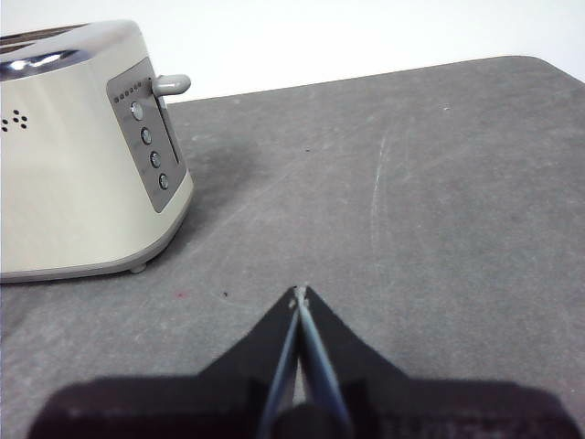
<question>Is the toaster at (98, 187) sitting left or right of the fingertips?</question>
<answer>left</answer>
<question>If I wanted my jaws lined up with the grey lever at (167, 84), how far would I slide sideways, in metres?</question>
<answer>0.110 metres to the left</answer>
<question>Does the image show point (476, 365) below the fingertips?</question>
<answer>yes</answer>
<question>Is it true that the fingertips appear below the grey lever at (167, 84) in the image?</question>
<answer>yes</answer>
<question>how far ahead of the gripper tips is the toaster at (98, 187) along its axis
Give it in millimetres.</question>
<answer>189 millimetres</answer>
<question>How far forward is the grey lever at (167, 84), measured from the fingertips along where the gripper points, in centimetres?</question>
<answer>25.6 centimetres</answer>
